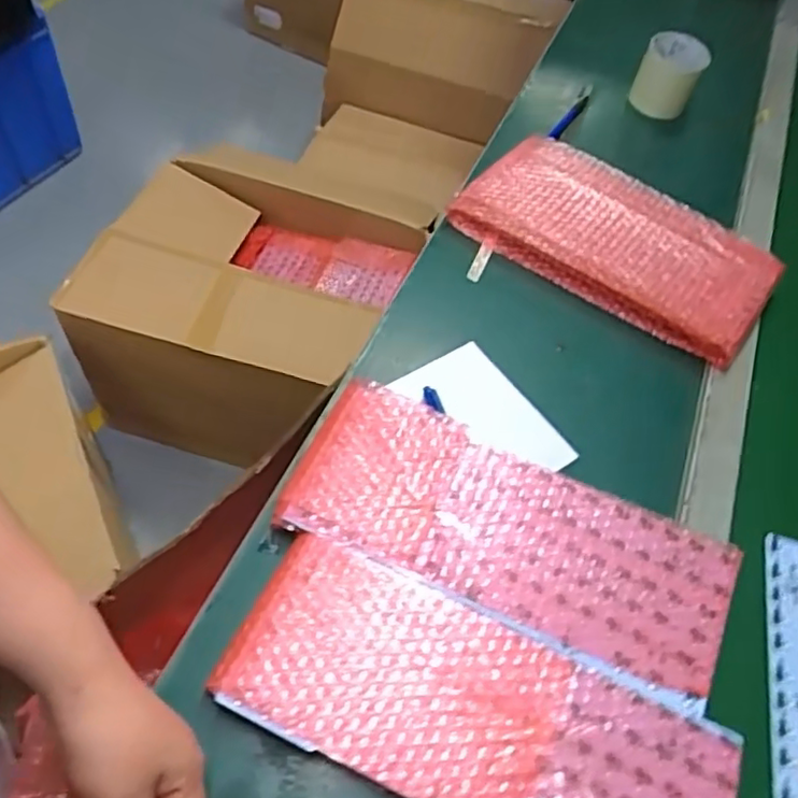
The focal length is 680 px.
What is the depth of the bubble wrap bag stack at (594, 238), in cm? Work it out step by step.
Endpoints: (479, 174), (758, 319)
Real span ≈ 33.2 cm
Apparent span = √((758 − 479)² + (319 − 174)²) = 314 px
Distance from the camera = focal length × real span ÷ apparent span = 680 × 33.2 ÷ 314 = 71.9 cm
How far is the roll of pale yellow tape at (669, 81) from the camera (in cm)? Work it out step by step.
Endpoints: (688, 33), (651, 118)
Real span ≈ 12.1 cm
Apparent span = √((688 − 651)² + (118 − 33)²) = 93 px
Distance from the camera = focal length × real span ÷ apparent span = 680 × 12.1 ÷ 93 = 88.5 cm
